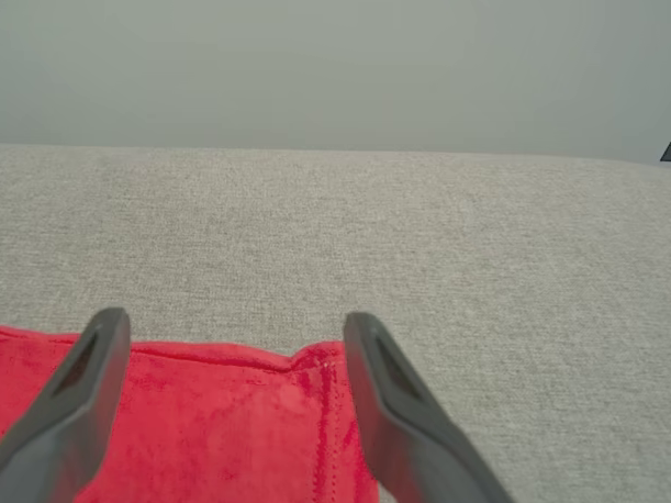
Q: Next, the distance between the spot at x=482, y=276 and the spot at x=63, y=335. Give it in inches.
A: Roughly 6.4 inches in a straight line.
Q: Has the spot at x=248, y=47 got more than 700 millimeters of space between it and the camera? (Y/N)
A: N
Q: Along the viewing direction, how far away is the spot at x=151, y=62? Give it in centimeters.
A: Depth: 42.6 centimeters.
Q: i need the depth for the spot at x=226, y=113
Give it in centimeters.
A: I'd estimate 46.1 centimeters.
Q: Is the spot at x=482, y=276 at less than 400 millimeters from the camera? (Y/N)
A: Y
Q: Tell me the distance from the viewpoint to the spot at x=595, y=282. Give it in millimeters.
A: I'd estimate 243 millimeters.
